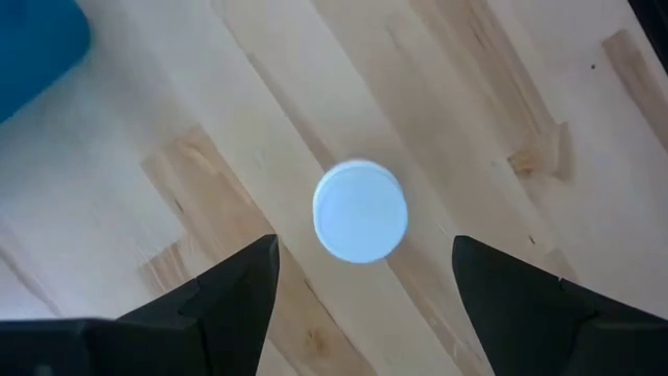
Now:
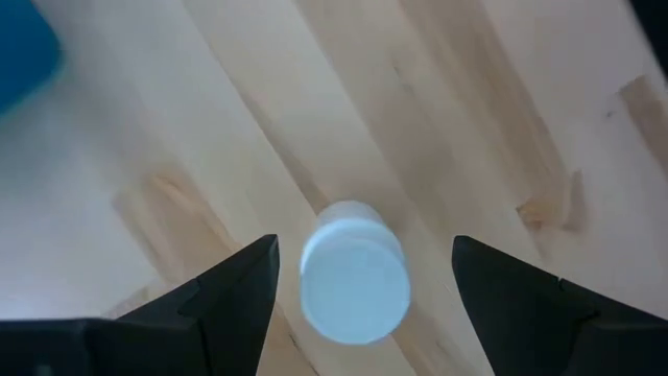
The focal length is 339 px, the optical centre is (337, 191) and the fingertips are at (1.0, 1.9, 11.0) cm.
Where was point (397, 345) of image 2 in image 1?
[392, 271]
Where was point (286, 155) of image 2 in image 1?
[296, 117]
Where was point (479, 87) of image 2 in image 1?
[469, 46]
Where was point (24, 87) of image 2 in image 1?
[62, 65]
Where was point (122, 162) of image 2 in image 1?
[148, 129]
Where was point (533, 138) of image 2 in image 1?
[521, 92]
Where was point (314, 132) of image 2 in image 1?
[320, 94]
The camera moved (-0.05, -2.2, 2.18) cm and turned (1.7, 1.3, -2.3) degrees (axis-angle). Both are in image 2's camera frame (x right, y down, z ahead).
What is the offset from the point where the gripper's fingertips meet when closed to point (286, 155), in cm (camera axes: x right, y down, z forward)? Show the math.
In image 1: (296, 117)
Lens distortion: small
Corrected for the turn = (296, 117) rotated by (-1.7, -1.3, 2.3) degrees = (291, 126)
Disparity in y = 126 - 155 = -29 px
Pixels from centre = 126 - 191 = -65 px
Depth = (focal length * move down - pixels from centre * move ahead) / disparity = (339 * (-2.2) - (-65) * 2.18) / (-29) = (-745.8 - (-141.7)) / (-29) = -604.1 / (-29) = 20.8 cm
Right of the camera = (x - centre x) * depth / focal length = (286 - 337) * 20.8 / 339 = -3.1 cm
Down from the camera = (y - centre y) * depth / focal length = (155 - 191) * 20.8 / 339 = -2.2 cm
Offset = (right, down, depth) - fingertips = (-3.1, -2.2, 20.8) - (1.0, 1.9, 11.0) = (-4.1, -4.1, 9.8) cm
Between the fingers? no
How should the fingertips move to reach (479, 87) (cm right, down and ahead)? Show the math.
In image 1: (469, 46)
Lens distortion: small
Corrected for the turn = (469, 46) rotated by (-1.7, -1.3, 2.3) degrees = (464, 64)
Disparity in y = 64 - 87 = -23 px
Pixels from centre = 64 - 191 = -127 px
Depth = (focal length * move down - pixels from centre * move ahead) / disparity = (339 * (-2.2) - (-127) * 2.18) / (-23) = (-745.8 - (-276.86)) / (-23) = -468.94 / (-23) = 20.4 cm
Right of the camera = (x - centre x) * depth / focal length = (479 - 337) * 20.4 / 339 = 8.5 cm
Down from the camera = (y - centre y) * depth / focal length = (87 - 191) * 20.4 / 339 = -6.3 cm
Offset = (right, down, depth) - fingertips = (8.5, -6.3, 20.4) - (1.0, 1.9, 11.0) = (7.5, -8.2, 9.4) cm
Between the fingers? no
